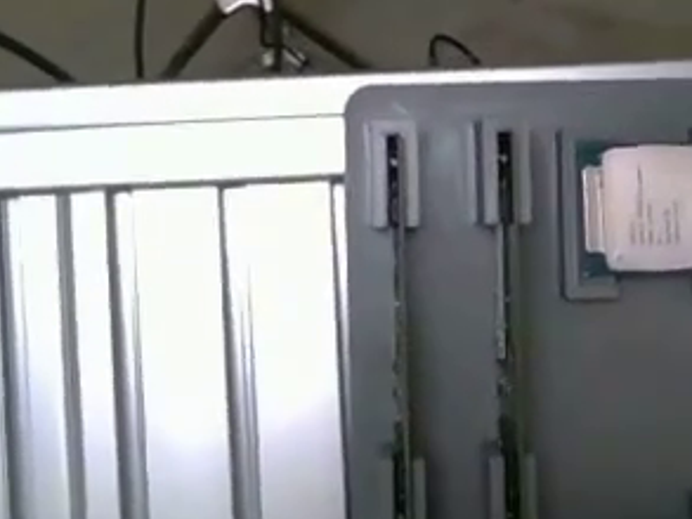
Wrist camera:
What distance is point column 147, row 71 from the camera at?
119.8cm
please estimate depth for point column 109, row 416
33.5cm
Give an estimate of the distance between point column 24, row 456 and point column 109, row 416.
3.3cm
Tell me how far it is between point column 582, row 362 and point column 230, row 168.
14.0cm
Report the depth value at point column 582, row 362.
32.0cm
